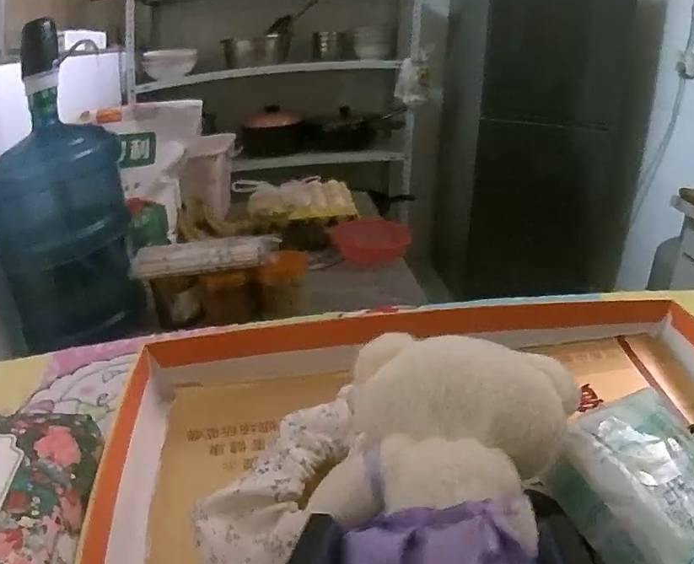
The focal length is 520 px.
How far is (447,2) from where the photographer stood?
188.6 cm

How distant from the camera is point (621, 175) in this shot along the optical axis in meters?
1.81

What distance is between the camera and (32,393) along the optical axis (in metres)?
0.27

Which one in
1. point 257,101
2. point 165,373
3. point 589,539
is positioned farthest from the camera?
point 257,101

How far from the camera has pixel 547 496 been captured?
0.14 m

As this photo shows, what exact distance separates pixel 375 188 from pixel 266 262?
1.12 meters

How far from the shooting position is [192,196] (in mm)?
1279

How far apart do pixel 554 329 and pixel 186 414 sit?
19.5cm

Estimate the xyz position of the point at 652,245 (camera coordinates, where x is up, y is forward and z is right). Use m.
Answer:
(0.189, 1.789, 1.169)

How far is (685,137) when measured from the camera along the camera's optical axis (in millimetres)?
1556

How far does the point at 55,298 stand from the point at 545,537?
930mm

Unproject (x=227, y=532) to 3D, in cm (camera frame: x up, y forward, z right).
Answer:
(-7.6, 14.9, -4.1)

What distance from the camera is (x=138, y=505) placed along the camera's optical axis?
182 millimetres

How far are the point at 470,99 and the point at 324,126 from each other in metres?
0.52

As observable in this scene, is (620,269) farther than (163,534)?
Yes

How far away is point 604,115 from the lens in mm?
1691

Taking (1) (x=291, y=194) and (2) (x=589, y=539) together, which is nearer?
(2) (x=589, y=539)

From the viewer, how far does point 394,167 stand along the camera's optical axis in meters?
1.88

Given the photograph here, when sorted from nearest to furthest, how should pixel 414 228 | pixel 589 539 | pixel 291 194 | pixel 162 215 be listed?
pixel 589 539
pixel 162 215
pixel 291 194
pixel 414 228

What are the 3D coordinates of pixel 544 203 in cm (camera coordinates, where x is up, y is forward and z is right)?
(30.9, 181.4, 70.7)

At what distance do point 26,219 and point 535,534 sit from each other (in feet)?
2.98

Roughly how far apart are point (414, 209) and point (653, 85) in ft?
3.62

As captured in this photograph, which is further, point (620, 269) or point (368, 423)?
point (620, 269)
